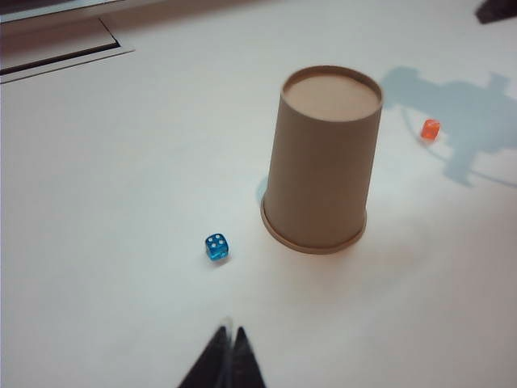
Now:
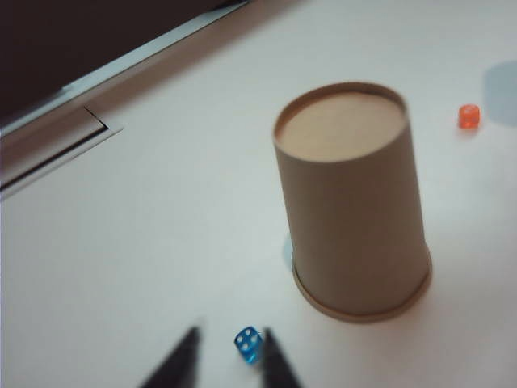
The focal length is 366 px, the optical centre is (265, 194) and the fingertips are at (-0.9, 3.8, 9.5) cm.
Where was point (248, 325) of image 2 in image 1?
[218, 232]
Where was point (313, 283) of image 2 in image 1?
[276, 214]
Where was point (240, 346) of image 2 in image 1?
[209, 244]
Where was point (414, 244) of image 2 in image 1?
[357, 202]
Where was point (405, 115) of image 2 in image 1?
[379, 103]
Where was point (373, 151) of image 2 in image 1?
[351, 120]
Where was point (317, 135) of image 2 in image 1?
[314, 99]
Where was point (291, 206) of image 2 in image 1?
[278, 149]
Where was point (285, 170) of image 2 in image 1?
[283, 118]
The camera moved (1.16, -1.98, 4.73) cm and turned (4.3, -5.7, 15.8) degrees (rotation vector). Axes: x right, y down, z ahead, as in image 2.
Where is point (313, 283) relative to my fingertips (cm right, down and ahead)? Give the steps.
In image 1: (276, 214)
Lens distortion: small
Without the rotation = (276, 214) rotated by (-4.3, 5.7, -15.8) degrees = (321, 233)
Shift in y = 233 - 283 = -50 px
Pixels from centre = 233 - 194 = 39 px
Depth = (focal length × move down - pixels from centre × move ahead) / shift = (366 × (-1.98) - 39 × 4.73) / (-50) = (-724.68 - 184.47) / (-50) = -909.15 / (-50) = 18.2 cm
Right of the camera = (x - centre x) × depth / focal length = (313 - 265) × 18.2 / 366 = 2.4 cm
Down from the camera = (y - centre y) × depth / focal length = (283 - 194) × 18.2 / 366 = 4.4 cm
From the fingertips = (right, down, depth) - fingertips = (2.4, 4.4, 18.2) - (-0.9, 3.8, 9.5) = (3.3, 0.6, 8.7) cm
Between the fingers? no
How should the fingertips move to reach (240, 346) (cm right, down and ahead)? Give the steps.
In image 1: (209, 244)
Lens distortion: small
Without the rotation = (209, 244) rotated by (-4.3, 5.7, -15.8) degrees = (264, 280)
Shift in y = 280 - 346 = -66 px
Pixels from centre = 280 - 194 = 86 px
Depth = (focal length × move down - pixels from centre × move ahead) / shift = (366 × (-1.98) - 86 × 4.73) / (-66) = (-724.68 - 406.78) / (-66) = -1131.46 / (-66) = 17.1 cm
Right of the camera = (x - centre x) × depth / focal length = (240 - 265) × 17.1 / 366 = -1.2 cm
Down from the camera = (y - centre y) × depth / focal length = (346 - 194) × 17.1 / 366 = 7.1 cm
From the fingertips = (right, down, depth) - fingertips = (-1.2, 7.1, 17.1) - (-0.9, 3.8, 9.5) = (-0.3, 3.3, 7.6) cm
Between the fingers? no
